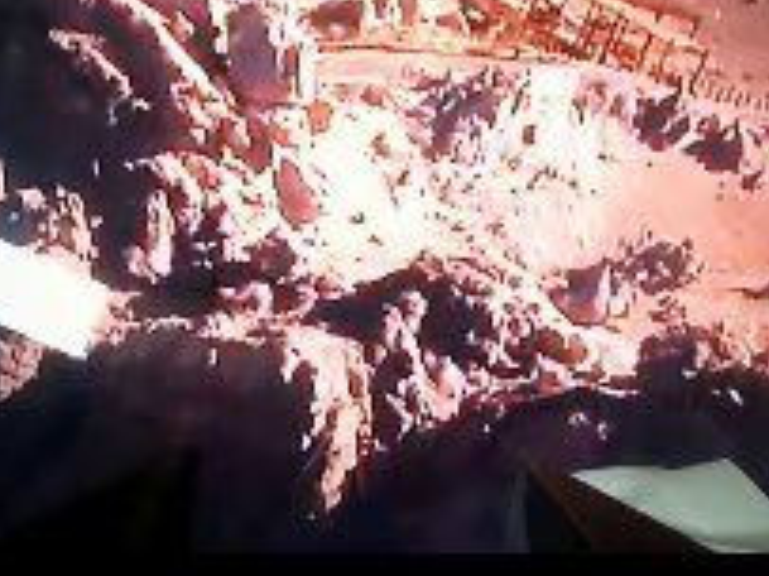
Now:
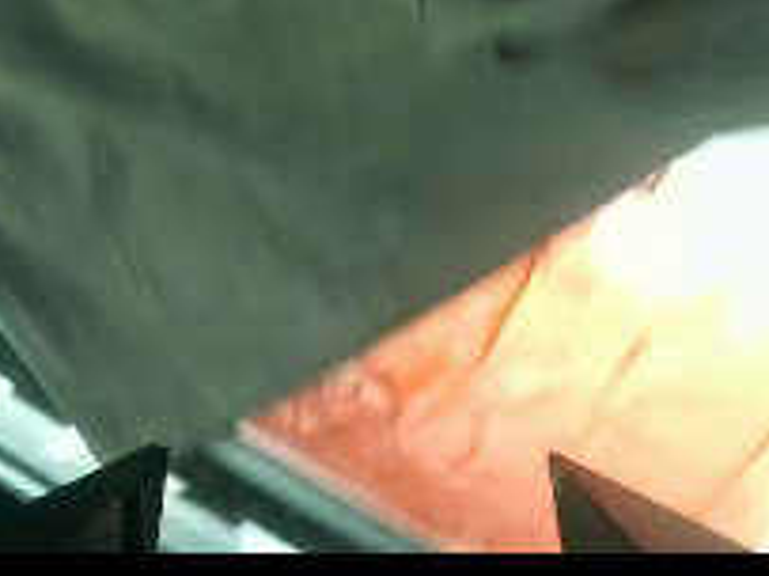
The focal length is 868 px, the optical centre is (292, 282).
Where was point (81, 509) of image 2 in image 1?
on the gripper
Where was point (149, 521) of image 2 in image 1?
on the gripper
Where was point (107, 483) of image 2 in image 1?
on the gripper
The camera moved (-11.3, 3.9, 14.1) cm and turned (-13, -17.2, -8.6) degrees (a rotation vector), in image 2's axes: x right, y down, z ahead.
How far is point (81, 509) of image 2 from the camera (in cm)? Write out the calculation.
Match in image 1: it moves with the camera, so can't triangulate
Depth ≈ 12.9 cm
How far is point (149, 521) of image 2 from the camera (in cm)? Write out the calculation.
Match in image 1: it moves with the camera, so can't triangulate
Depth ≈ 15.4 cm
